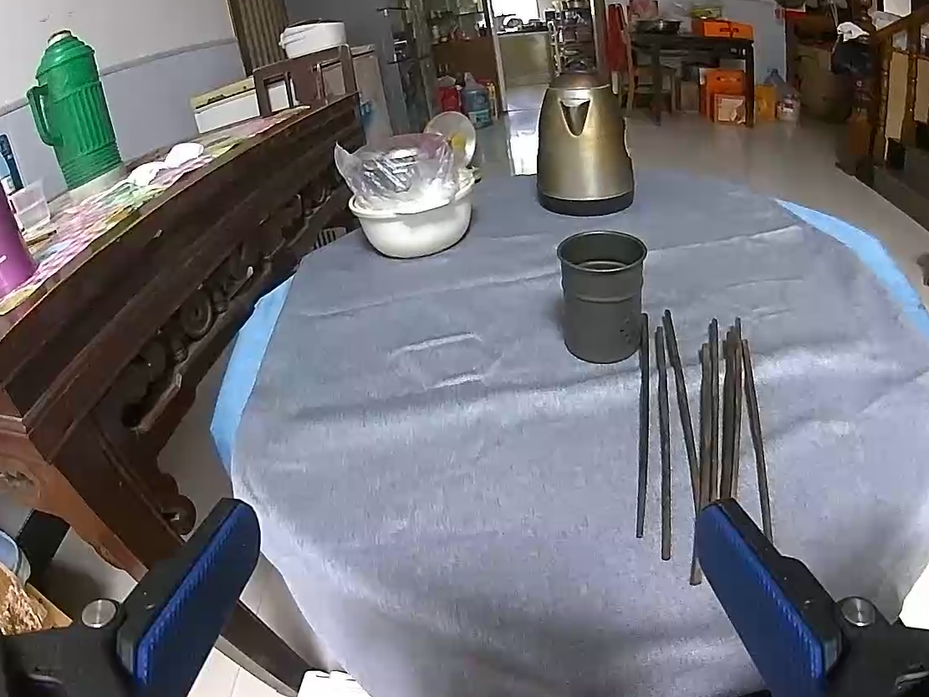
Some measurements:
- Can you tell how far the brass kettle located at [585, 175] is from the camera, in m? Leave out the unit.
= 0.697
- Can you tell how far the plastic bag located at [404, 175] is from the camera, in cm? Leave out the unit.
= 62.1
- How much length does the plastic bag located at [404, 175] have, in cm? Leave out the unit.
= 15.2
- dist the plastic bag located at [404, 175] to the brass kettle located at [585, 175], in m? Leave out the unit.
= 0.263
